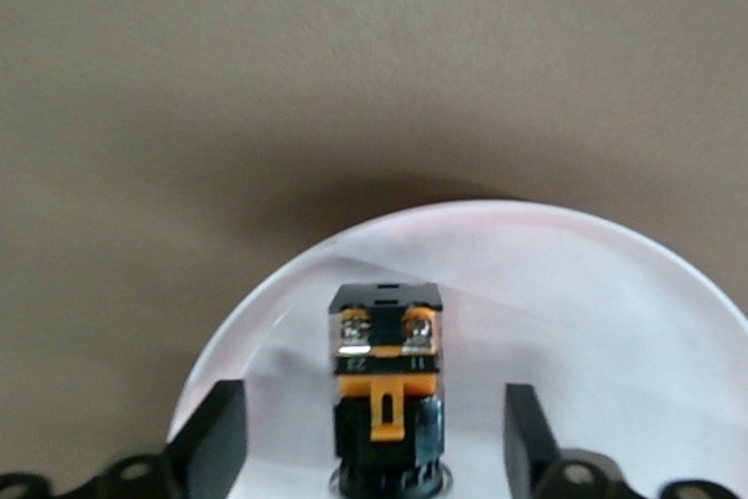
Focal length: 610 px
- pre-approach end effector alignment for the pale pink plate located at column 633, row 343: right 7.7 centimetres, then up 1.1 centimetres
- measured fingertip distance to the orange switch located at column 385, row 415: 1.1 centimetres
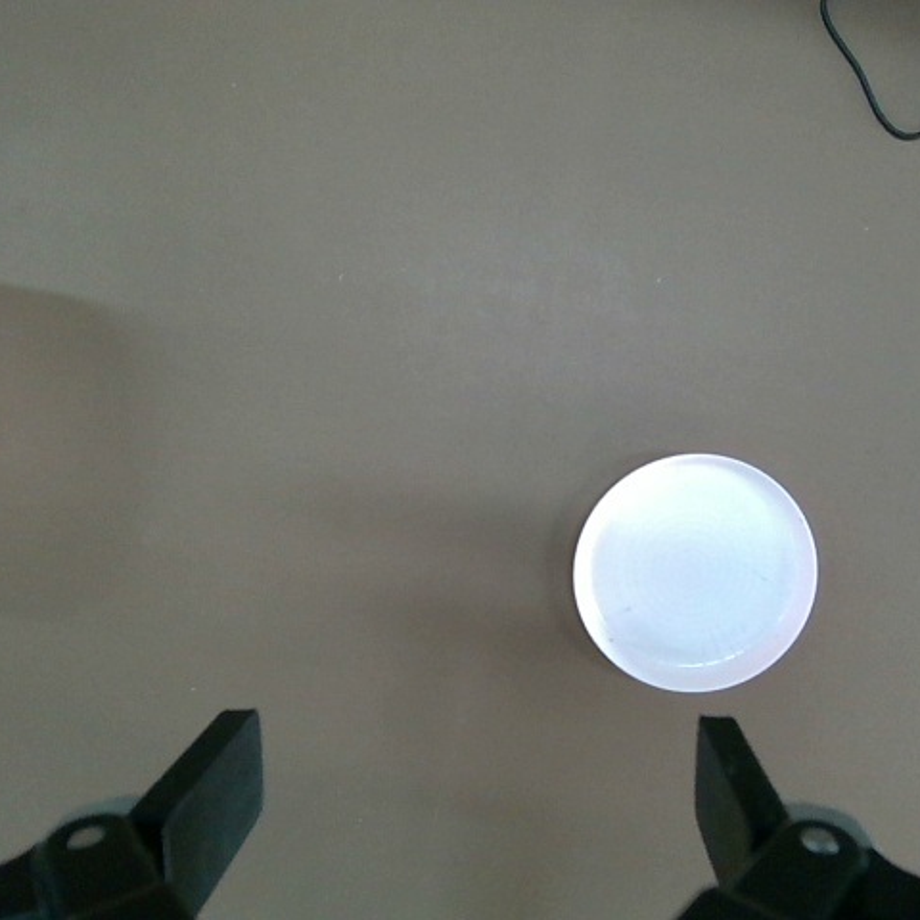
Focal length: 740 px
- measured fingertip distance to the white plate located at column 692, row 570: 43.7 centimetres
